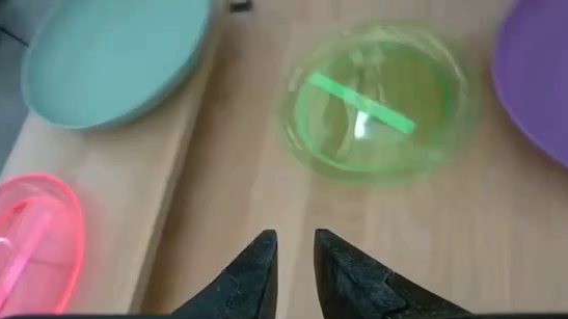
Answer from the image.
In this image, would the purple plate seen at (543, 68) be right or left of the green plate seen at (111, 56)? right
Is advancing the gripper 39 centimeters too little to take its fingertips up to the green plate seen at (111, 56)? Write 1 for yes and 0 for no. 0
